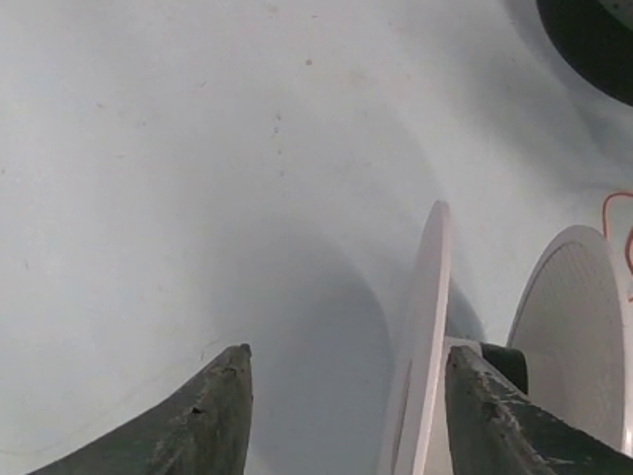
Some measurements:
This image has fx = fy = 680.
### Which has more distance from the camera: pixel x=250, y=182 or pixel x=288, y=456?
Pixel x=250, y=182 is deeper.

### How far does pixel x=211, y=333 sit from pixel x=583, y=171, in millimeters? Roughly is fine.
My estimate is 266 mm.

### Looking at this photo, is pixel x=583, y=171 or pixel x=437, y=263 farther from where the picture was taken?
Pixel x=583, y=171 sits farther back.

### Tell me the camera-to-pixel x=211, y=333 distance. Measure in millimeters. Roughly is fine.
About 418 mm.

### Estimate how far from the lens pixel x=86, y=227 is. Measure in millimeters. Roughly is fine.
Close to 444 mm.

